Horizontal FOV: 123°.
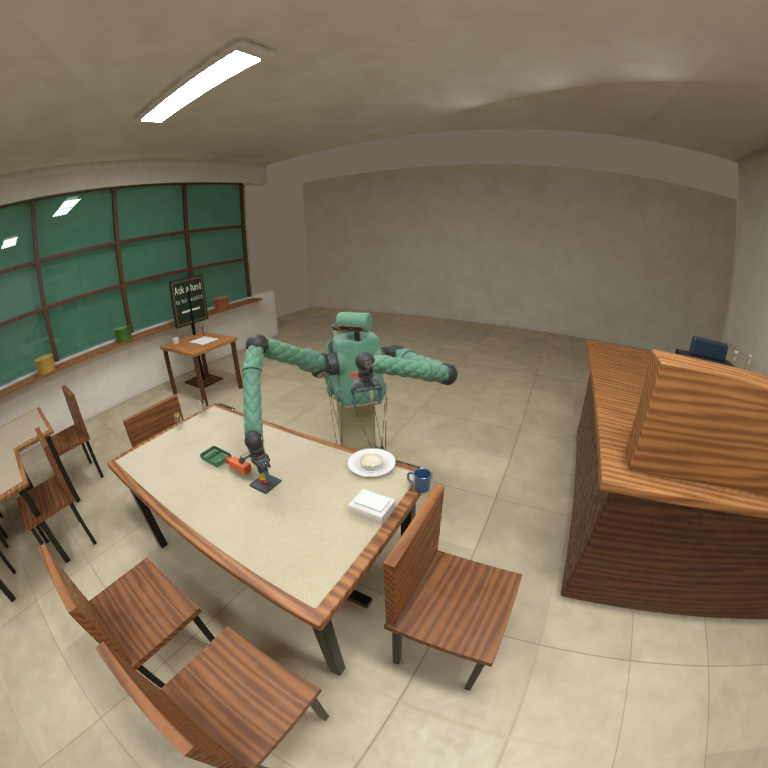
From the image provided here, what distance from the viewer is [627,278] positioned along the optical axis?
5.545 meters

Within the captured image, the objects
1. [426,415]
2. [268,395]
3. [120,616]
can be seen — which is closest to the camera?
[120,616]

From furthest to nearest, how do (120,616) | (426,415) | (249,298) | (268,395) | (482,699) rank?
(249,298)
(268,395)
(426,415)
(482,699)
(120,616)

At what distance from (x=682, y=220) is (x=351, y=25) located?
661.2 cm

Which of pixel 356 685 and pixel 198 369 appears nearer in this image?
pixel 356 685

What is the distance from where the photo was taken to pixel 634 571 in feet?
4.457

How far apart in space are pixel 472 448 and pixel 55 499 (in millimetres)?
3469

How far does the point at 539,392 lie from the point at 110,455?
505.4 centimetres

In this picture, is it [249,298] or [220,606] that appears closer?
[220,606]

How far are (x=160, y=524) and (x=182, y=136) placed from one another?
4.240 metres

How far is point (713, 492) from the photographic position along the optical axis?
1021 mm

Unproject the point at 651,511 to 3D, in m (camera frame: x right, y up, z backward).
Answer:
(1.218, -0.580, -1.231)

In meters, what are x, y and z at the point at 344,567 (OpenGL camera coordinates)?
(-0.143, -0.666, -1.172)

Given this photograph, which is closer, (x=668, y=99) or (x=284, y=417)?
(x=668, y=99)

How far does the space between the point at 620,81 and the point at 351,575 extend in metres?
3.837

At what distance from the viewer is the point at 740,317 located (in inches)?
106.67

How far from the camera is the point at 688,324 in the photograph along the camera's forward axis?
16.928ft

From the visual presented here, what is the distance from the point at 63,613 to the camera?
1.276 metres

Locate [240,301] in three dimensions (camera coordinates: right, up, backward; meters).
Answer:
(-2.529, 1.454, -5.826)

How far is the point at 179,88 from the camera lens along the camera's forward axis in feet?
6.094

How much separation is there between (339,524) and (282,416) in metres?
2.591

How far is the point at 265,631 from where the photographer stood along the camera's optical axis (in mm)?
1527

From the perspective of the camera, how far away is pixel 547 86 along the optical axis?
2.194 meters
